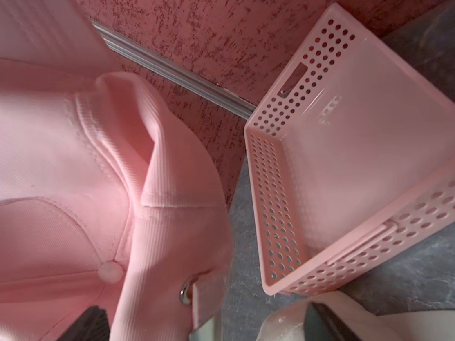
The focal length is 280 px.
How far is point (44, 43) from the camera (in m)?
0.125
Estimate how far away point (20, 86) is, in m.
0.114
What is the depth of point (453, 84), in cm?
29.8
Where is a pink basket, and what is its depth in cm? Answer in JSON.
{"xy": [372, 163], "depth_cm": 35.1}
